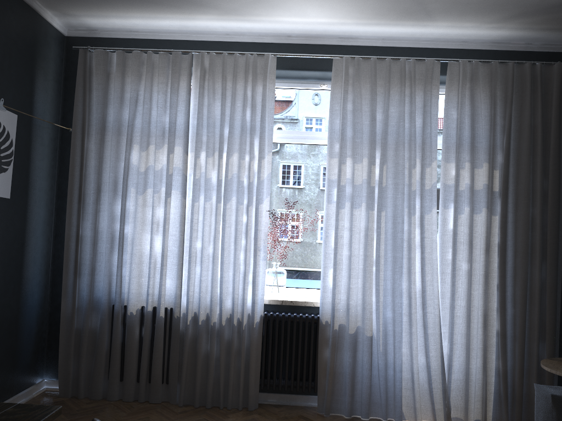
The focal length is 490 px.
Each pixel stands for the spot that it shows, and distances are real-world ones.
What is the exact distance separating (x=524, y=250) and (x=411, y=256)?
0.85 m

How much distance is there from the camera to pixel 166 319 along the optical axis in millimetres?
3828

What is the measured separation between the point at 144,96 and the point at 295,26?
1325 millimetres

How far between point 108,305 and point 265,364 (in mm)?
1334

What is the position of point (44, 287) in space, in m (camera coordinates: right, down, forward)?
(-1.92, 0.56, 3.95)

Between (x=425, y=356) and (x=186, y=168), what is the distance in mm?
2336

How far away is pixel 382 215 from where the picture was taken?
147 inches

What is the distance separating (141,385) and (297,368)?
1.22 m

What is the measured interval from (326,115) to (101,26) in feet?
6.57

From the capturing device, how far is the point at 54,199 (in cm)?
405

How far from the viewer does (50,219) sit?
3.99 m

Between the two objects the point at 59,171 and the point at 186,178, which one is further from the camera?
the point at 59,171

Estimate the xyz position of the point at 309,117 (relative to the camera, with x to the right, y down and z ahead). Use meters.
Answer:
(0.24, -0.87, 4.21)

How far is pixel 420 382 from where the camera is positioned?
12.1 feet

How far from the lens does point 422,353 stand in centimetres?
370

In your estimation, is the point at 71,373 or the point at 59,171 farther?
the point at 59,171

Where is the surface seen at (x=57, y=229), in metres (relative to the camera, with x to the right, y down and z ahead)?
(-1.86, 0.09, 4.04)

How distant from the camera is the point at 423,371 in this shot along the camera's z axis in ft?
12.1

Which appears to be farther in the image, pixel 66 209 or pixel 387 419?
pixel 66 209

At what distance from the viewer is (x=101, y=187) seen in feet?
12.8

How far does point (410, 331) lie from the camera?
12.0 ft
